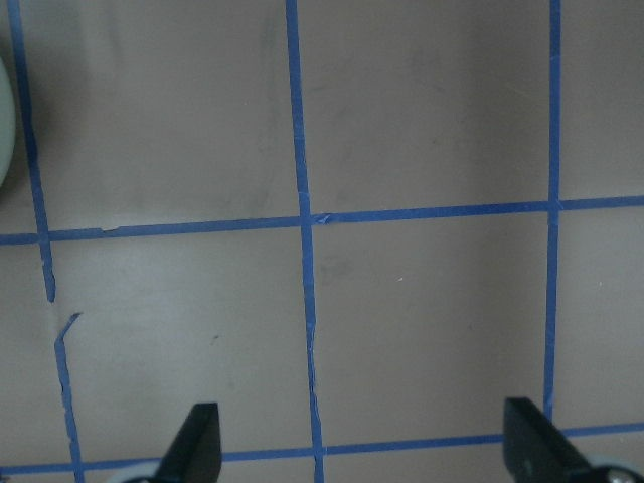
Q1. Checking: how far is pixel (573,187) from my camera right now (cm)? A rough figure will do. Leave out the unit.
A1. 44

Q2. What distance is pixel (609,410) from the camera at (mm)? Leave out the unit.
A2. 486

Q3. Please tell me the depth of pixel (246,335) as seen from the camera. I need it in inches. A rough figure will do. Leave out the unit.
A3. 18

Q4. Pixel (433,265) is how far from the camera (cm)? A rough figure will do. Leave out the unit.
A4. 45

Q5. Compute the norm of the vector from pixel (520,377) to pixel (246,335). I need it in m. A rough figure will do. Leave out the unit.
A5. 0.28

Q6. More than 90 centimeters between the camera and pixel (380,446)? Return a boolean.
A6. false

